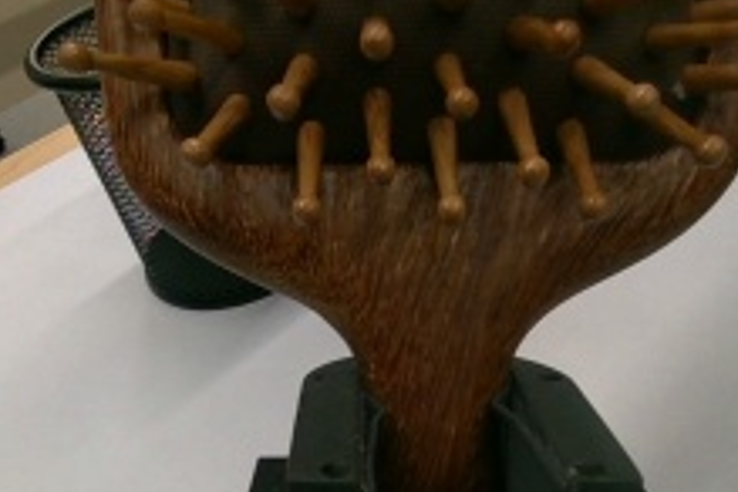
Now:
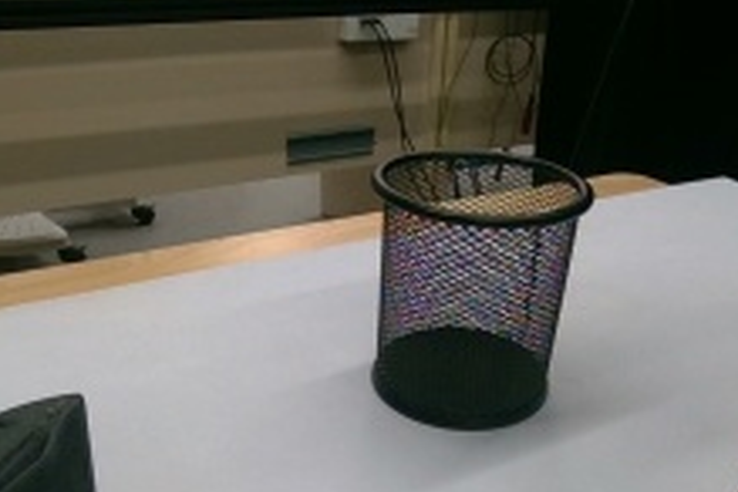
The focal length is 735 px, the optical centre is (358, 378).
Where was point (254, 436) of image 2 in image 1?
[26, 385]
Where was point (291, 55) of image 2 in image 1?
out of view
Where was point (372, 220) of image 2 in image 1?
hidden
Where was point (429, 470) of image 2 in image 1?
[210, 361]
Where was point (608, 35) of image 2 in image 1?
out of view
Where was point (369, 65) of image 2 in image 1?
out of view
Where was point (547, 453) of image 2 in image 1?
hidden
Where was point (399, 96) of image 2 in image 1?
out of view
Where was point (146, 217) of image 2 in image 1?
out of view
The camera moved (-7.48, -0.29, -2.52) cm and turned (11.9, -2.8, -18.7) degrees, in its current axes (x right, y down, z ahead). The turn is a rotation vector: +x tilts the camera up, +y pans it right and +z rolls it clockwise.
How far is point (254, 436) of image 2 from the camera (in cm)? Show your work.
Match in image 1: (26, 385)
Lens distortion: small
With the camera's turn undone = (26, 385) rotated by (-11.9, 2.8, 18.7) degrees = (56, 434)
Shift in x = 56 - 254 = -198 px
Pixels from centre = 56 - 358 = -302 px
Depth = (focal length * move right - pixels from centre * move ahead) / shift = (735 * (-7.48) - (-302) * (-2.52)) / (-198) = (-5497.8 - 761.04) / (-198) = -6258.84 / (-198) = 31.6 cm
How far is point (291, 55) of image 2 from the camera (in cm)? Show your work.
Match in image 1: out of view, so can't triangulate
Depth: about 145.5 cm
